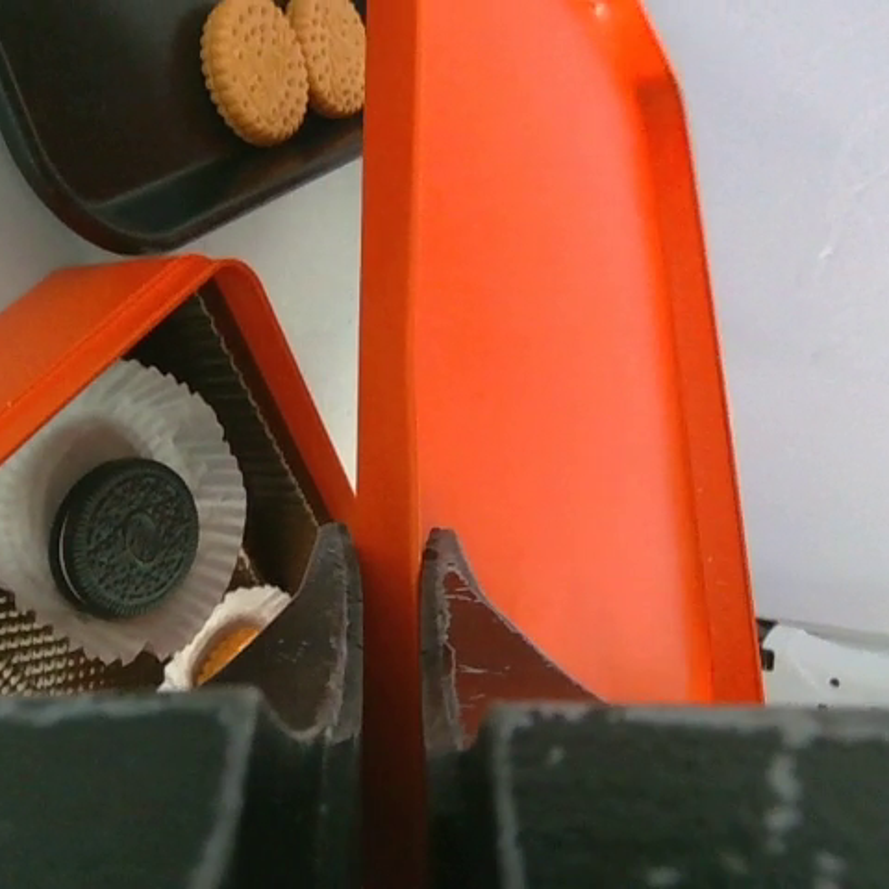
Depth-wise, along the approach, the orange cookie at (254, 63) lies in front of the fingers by 191 mm.
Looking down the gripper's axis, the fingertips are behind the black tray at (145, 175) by 139 mm.
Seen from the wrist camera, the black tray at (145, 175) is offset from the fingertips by 79 mm to the left.
